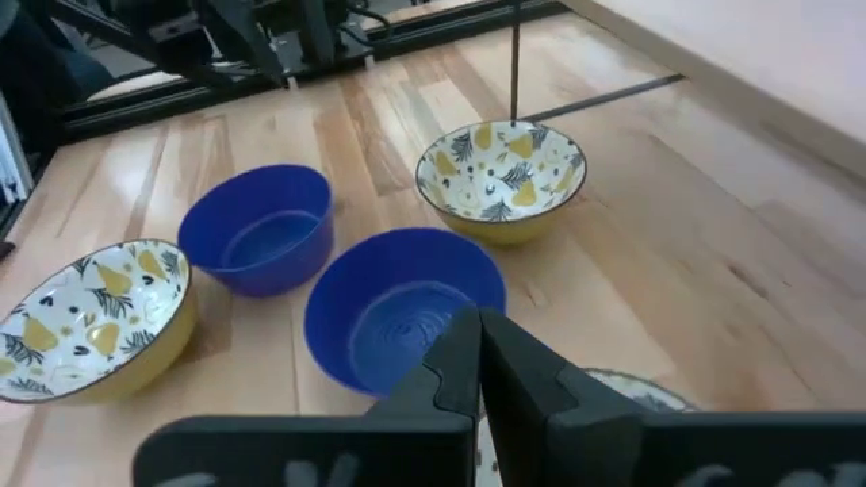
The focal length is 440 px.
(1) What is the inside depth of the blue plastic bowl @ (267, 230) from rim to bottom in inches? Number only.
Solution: 1.8
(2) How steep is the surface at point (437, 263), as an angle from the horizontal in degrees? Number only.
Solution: 75
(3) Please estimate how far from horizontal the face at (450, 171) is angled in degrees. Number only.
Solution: 63
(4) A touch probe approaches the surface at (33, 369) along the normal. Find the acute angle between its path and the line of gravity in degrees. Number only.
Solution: 67
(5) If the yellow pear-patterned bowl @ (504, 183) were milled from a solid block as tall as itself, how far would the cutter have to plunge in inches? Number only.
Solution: 1.9
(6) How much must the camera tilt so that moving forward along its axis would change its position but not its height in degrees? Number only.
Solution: 45
